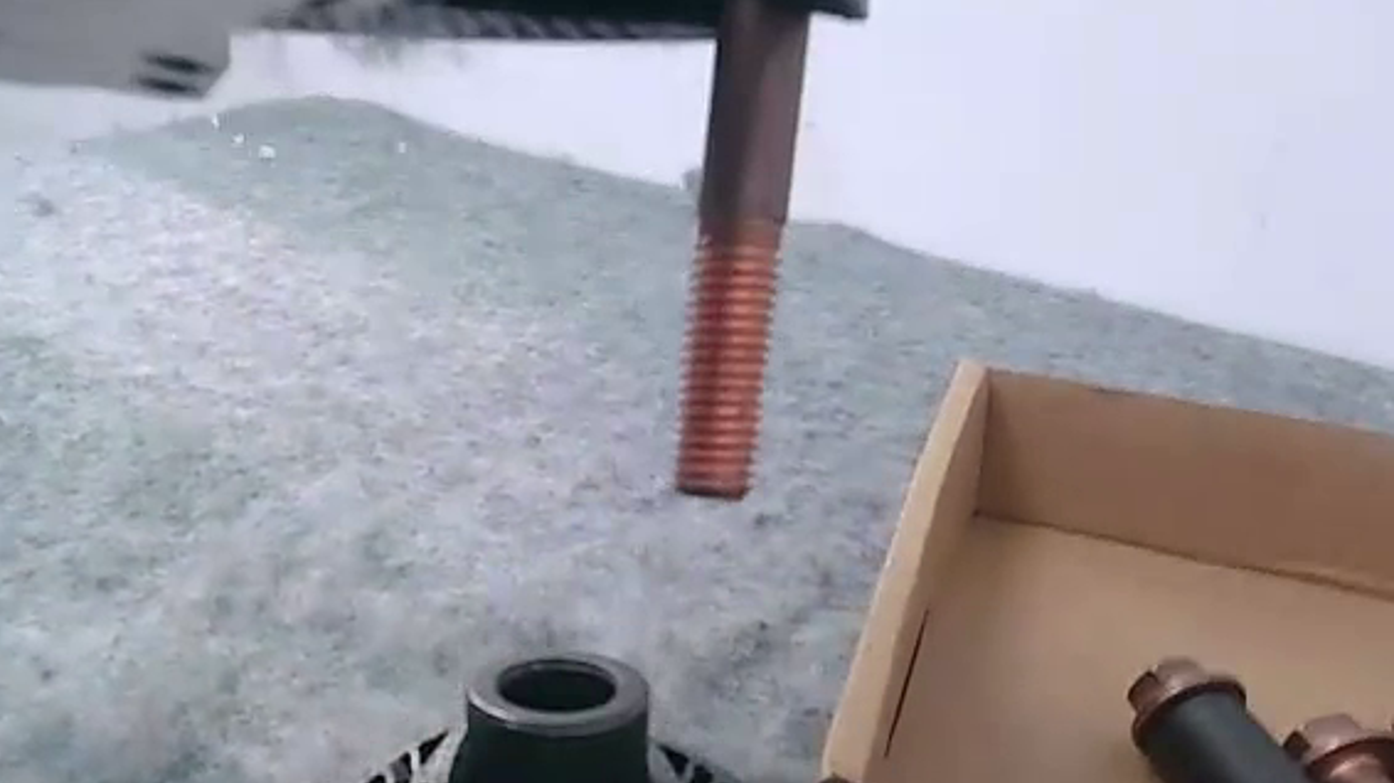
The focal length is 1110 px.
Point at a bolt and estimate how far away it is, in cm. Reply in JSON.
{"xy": [762, 45], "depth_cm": 11.0}
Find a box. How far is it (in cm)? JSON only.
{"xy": [1094, 533], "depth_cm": 28.2}
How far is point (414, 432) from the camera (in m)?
0.32
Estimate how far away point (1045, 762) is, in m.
0.21
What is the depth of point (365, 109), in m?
0.69
